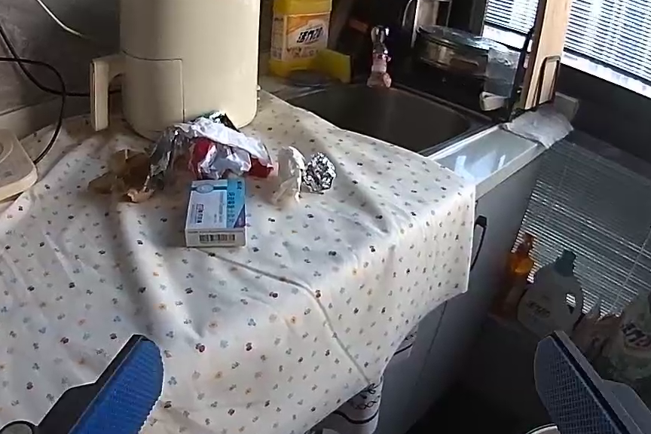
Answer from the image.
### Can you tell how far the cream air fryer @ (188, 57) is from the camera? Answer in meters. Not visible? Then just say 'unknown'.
around 0.599 m

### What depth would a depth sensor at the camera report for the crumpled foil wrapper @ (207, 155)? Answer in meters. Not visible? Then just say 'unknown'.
around 0.512 m

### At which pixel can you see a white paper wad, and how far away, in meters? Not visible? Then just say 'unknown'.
(290, 175), 0.560 m

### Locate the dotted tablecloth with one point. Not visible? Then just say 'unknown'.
(196, 313)

